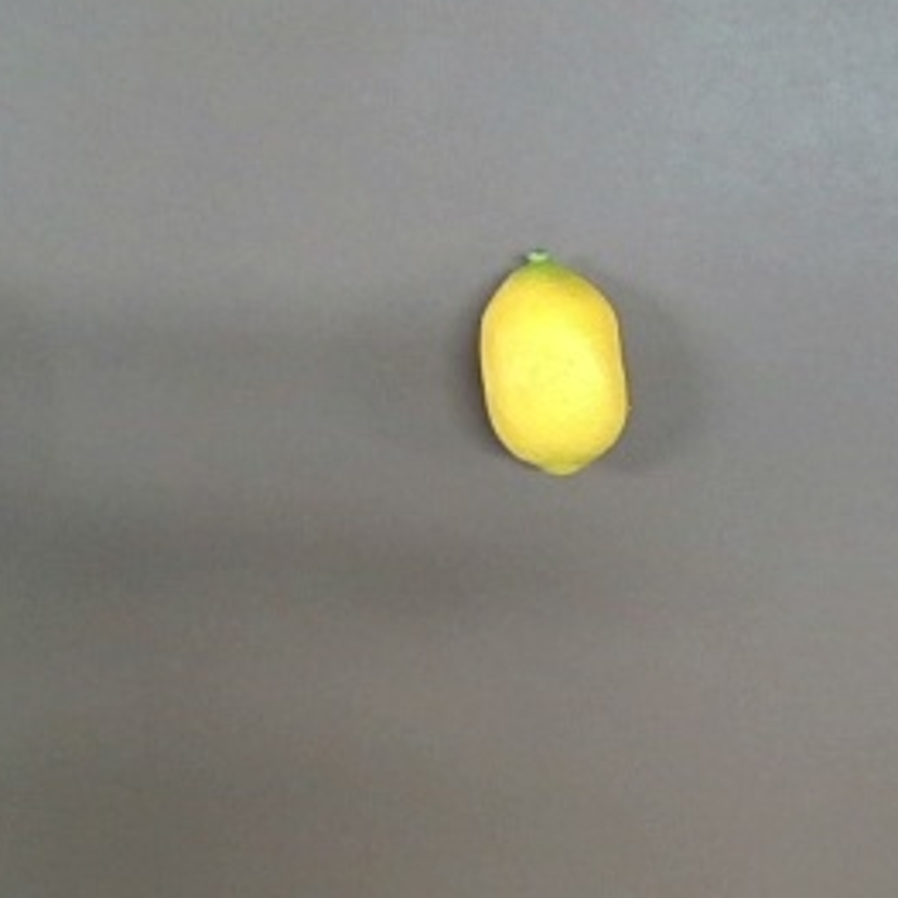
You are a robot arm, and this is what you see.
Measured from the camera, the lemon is 21 inches away.
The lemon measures 2 inches across.
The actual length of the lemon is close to 3 inches.
